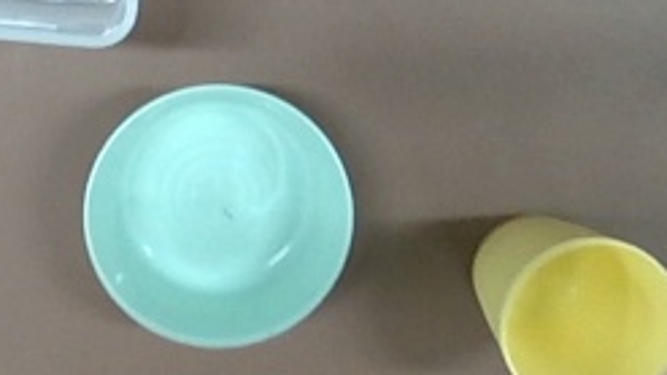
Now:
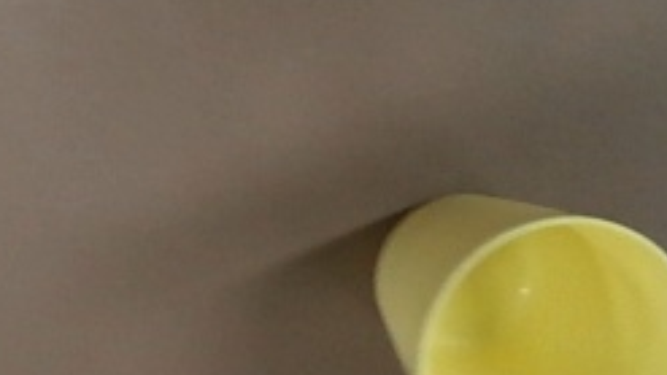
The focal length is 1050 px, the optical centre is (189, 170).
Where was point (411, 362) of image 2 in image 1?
[493, 307]
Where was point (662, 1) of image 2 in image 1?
out of view
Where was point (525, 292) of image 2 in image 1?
[571, 294]
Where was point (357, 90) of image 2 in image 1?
[512, 127]
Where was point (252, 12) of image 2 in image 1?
[464, 54]
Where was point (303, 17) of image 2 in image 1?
[495, 68]
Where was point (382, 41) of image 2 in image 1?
[539, 101]
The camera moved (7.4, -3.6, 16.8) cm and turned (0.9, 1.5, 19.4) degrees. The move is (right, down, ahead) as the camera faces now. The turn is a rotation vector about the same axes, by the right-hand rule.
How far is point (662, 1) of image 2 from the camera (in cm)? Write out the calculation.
In image 1: out of view, so can't triangulate
Depth ~ 34.3 cm
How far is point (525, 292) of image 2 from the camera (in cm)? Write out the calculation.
In image 1: (571, 294)
Lens distortion: small
With the camera's turn undone = (571, 294) rotated by (-0.9, -1.5, -19.4) degrees = (563, 181)
Disparity in y = 181 - 292 = -111 px
Pixels from centre = 181 - 170 = 11 px
Depth = (focal length * move down - pixels from centre * move ahead) / disparity = (1050 * (-3.6) - 11 * 16.8) / (-111) = (-3780 - 184.8) / (-111) = -3964.8 / (-111) = 35.7 cm
